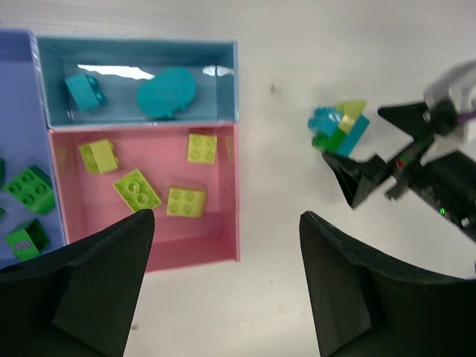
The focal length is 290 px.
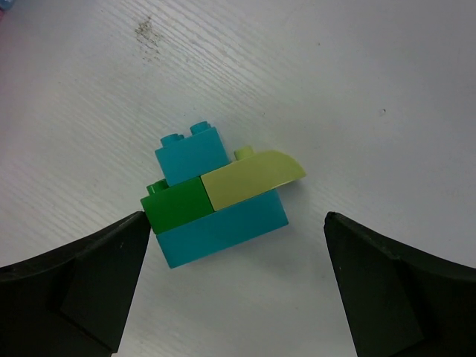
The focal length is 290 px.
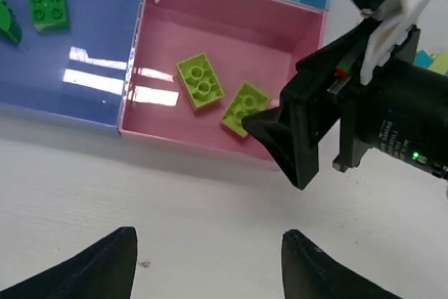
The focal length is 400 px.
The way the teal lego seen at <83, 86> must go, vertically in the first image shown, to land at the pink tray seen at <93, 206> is down.
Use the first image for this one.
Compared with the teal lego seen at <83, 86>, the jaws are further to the right in the image.
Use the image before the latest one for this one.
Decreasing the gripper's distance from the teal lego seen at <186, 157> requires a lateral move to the left.
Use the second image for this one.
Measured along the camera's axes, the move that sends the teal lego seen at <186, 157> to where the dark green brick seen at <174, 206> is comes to 1cm to the left, 2cm down and 0cm forward.
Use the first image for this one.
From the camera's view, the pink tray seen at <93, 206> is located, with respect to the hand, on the left.
